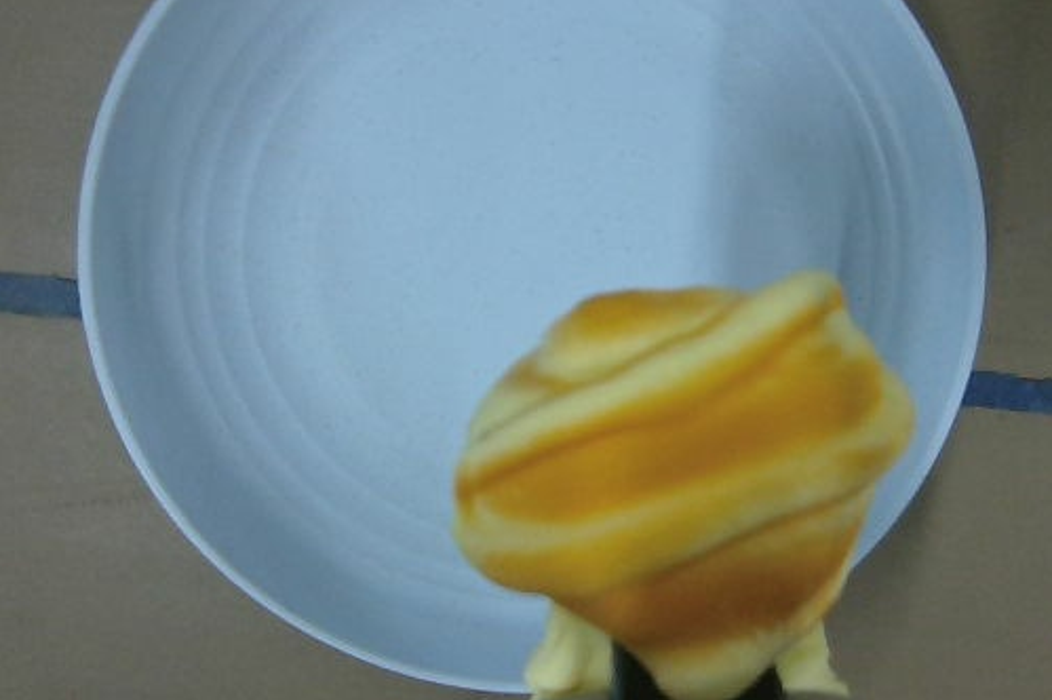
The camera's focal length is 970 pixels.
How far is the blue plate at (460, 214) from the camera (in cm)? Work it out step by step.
Real span: about 19.7 cm
Opposite edges: (102, 395), (946, 75)
Span in the image = sqrt((946 - 102)^2 + (395 - 75)^2) = 903 px
Depth = focal length * real span / span in the image = 970 * 19.7 / 903 = 21.2 cm
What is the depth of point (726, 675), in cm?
12.2
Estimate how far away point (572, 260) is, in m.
0.237
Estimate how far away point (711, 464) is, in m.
0.117
